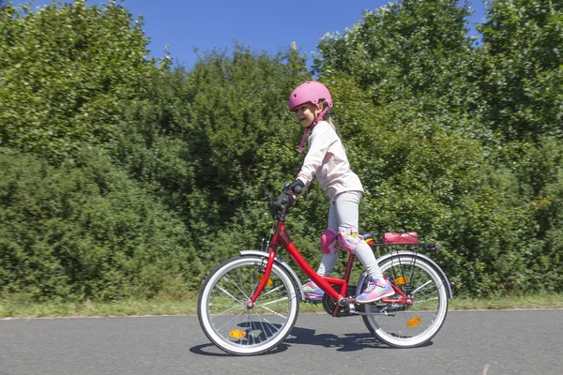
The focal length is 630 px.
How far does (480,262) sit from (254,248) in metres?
3.19

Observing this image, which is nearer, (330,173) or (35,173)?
(330,173)

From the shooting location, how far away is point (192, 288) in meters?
9.05

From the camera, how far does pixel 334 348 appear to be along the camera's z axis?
5.26 meters

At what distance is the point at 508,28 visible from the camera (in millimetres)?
12227

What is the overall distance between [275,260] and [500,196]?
5001 millimetres

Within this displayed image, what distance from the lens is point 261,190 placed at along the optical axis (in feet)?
30.9

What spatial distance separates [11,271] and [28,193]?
3.33 ft

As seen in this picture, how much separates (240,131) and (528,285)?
4670 mm

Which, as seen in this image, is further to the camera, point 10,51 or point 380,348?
point 10,51

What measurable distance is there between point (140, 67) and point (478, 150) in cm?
595

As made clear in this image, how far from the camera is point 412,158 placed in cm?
918

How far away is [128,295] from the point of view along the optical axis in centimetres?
823

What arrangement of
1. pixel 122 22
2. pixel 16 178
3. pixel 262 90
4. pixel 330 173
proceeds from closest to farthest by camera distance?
pixel 330 173 < pixel 16 178 < pixel 262 90 < pixel 122 22

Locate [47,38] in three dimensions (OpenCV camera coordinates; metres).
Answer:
(-3.98, -2.53, 10.66)

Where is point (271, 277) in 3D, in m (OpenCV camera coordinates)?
(-0.08, 0.75, 5.21)

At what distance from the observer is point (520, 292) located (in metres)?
8.74

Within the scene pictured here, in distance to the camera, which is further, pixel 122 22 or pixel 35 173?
pixel 122 22

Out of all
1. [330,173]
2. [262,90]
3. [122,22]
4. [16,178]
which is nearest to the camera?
[330,173]

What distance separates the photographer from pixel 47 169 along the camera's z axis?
8664 millimetres

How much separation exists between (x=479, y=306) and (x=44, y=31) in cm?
835

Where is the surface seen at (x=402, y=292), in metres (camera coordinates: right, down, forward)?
(1.05, 0.92, 5.45)

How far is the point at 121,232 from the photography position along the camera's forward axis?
28.3 ft
